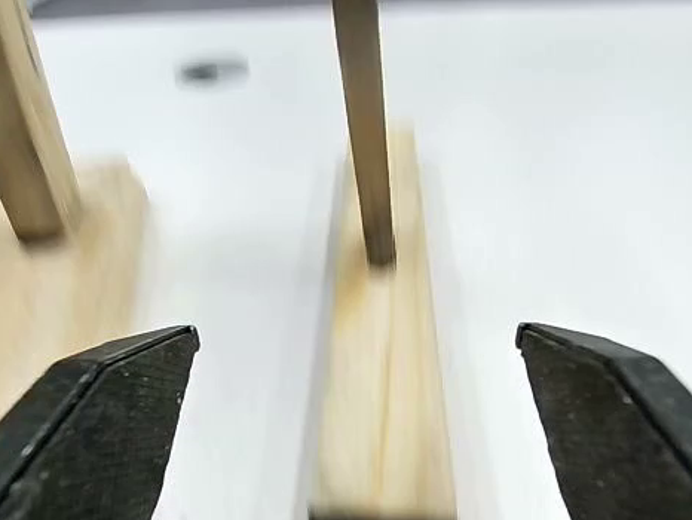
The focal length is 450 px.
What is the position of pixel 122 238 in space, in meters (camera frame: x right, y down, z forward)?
(-0.096, -0.009, 0.201)

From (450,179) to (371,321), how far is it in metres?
0.110

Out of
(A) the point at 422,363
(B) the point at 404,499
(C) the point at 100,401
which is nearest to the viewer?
(C) the point at 100,401

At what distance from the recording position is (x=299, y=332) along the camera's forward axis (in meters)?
0.172

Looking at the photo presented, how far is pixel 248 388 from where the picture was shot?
155 millimetres

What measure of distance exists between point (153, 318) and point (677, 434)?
0.173m

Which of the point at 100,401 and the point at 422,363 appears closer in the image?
the point at 100,401

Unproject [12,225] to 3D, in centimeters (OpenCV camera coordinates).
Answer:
(-13.4, -1.3, 19.0)

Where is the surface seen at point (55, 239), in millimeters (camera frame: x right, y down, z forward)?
(-122, -8, 197)

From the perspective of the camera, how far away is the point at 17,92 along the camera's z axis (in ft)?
0.547

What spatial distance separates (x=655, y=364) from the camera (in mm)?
63

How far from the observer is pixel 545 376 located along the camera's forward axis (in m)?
0.083

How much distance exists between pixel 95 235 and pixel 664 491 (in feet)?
0.700

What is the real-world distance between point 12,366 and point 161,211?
9.8cm

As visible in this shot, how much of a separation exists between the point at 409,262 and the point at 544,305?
0.056 metres

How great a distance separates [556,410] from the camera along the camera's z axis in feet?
0.261

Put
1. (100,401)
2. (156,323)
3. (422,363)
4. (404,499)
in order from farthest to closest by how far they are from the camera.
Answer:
1. (156,323)
2. (422,363)
3. (404,499)
4. (100,401)

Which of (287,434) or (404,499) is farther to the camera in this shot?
(287,434)

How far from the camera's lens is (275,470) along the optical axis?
0.133 m

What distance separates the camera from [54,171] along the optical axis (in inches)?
7.44

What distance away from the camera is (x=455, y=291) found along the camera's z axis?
7.09 inches

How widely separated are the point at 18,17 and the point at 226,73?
0.171 meters

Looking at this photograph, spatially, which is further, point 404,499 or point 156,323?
point 156,323
